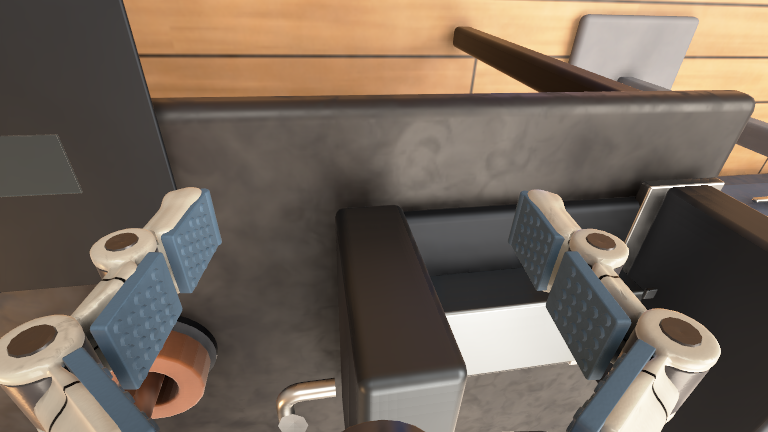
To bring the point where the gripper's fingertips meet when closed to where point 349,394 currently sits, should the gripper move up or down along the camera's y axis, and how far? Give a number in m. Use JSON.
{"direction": "down", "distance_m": 0.129}

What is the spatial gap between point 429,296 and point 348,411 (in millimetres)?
142

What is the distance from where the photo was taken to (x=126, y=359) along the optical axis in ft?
0.29

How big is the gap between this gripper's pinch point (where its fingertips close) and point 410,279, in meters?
0.13

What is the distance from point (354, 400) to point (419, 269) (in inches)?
3.60

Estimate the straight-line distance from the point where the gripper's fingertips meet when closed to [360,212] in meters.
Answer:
0.19

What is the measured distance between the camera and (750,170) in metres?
1.45

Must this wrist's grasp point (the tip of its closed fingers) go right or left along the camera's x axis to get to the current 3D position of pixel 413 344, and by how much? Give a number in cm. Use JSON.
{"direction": "right", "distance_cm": 2.2}

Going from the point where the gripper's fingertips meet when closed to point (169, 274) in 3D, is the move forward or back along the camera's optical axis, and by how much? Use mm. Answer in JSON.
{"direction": "back", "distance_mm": 34}

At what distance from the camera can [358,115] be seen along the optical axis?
0.32m

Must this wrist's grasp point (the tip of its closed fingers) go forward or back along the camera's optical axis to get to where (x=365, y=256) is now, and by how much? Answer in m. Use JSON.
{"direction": "forward", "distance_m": 0.137}

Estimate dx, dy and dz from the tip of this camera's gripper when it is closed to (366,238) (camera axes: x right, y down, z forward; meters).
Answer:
(-0.007, 0.018, 0.155)

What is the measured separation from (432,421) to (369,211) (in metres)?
0.17

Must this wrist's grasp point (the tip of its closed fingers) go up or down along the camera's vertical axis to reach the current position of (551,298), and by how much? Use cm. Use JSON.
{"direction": "down", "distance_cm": 2.5}

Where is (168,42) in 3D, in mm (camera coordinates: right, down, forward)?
(-503, -405, 906)

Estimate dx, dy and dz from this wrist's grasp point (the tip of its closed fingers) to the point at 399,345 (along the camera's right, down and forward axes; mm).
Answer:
(14, 71, 72)

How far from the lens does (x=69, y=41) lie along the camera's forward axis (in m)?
0.25

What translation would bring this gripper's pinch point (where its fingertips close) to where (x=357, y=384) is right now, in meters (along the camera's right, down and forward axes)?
(-0.008, 0.087, 0.059)

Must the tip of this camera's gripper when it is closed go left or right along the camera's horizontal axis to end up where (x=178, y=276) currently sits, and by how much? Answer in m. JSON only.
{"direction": "left", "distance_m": 0.055}

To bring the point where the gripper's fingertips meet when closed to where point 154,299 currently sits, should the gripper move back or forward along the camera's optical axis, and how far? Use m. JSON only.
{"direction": "back", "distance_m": 0.042}
